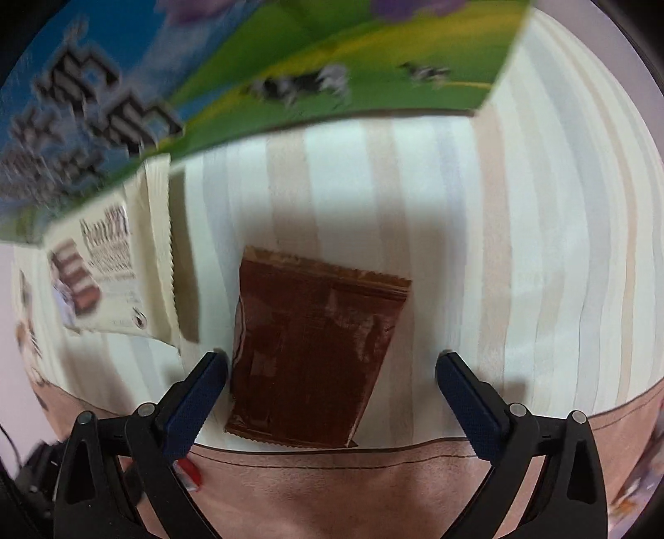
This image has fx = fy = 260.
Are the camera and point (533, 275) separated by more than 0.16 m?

No

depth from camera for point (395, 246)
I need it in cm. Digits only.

8.8

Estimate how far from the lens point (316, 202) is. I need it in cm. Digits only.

9.1

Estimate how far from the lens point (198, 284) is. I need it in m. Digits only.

0.099

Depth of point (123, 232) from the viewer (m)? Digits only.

0.086

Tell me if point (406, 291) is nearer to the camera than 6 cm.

No

